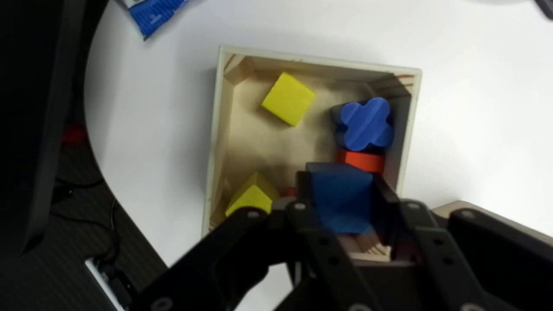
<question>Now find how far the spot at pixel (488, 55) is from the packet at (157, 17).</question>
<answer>About 0.269 meters.</answer>
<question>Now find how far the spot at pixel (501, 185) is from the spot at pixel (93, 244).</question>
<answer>About 1.141 meters.</answer>
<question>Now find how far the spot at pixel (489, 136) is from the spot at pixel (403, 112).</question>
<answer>About 0.112 meters.</answer>
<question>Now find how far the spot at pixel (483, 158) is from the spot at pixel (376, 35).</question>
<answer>About 0.141 meters.</answer>
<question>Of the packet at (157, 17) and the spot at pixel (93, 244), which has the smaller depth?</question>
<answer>Closer: the packet at (157, 17)</answer>
